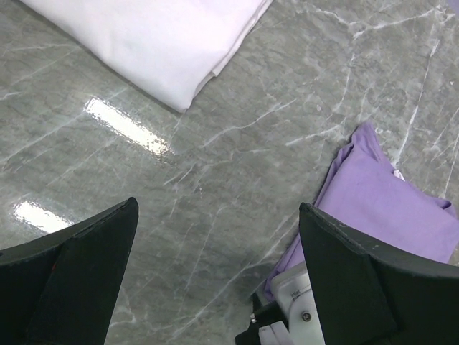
the cloth at x=168, y=46 side-to-side offset: left by 5.3 centimetres
